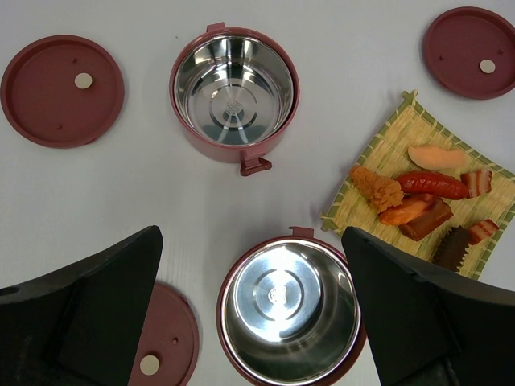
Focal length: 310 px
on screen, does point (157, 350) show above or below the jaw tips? Below
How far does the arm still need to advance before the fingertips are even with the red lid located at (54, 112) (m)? 0.244 meters
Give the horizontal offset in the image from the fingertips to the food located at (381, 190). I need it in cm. Right 14.7 centimeters
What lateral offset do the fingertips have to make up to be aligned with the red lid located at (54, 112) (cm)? Left 25.3 centimeters
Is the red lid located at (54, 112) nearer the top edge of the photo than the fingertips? Yes
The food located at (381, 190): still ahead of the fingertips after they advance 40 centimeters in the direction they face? No
